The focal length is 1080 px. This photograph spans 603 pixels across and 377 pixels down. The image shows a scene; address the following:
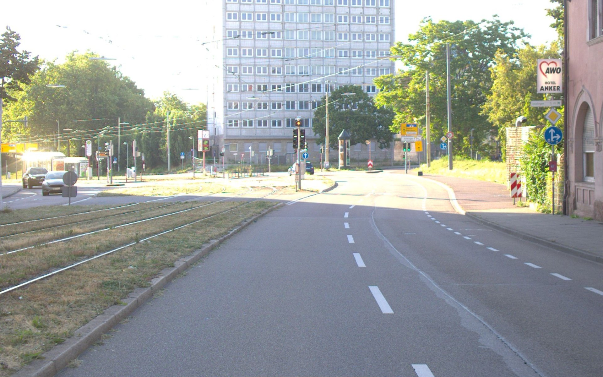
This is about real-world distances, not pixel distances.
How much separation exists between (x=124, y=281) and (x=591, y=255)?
10.4 m

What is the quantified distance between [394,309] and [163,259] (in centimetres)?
575

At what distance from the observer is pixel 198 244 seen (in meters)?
20.5

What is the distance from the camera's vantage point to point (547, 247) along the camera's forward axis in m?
24.0

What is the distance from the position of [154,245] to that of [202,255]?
53.2 inches

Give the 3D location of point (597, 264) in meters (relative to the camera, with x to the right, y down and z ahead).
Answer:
(5.33, 1.43, 19.26)

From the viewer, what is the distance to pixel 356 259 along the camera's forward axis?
19927 millimetres

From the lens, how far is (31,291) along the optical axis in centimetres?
1222

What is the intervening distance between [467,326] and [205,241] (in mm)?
11144

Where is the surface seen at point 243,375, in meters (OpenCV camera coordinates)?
(-0.43, 1.45, 8.26)

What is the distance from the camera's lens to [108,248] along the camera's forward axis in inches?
724

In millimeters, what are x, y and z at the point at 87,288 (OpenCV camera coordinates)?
(-2502, 1214, 12674)

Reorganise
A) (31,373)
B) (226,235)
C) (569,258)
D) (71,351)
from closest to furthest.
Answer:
(31,373)
(71,351)
(569,258)
(226,235)

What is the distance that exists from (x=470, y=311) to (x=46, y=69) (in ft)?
82.7

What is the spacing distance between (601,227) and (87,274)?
62.6ft

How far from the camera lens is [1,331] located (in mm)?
9591

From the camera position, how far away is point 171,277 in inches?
585

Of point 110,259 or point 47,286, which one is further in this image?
point 110,259

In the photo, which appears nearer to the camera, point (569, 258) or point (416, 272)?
point (416, 272)

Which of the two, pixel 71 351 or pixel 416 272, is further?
pixel 416 272

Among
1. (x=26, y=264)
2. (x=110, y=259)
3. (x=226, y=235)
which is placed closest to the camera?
(x=26, y=264)

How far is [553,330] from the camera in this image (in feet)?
35.6

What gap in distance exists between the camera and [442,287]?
1490 cm
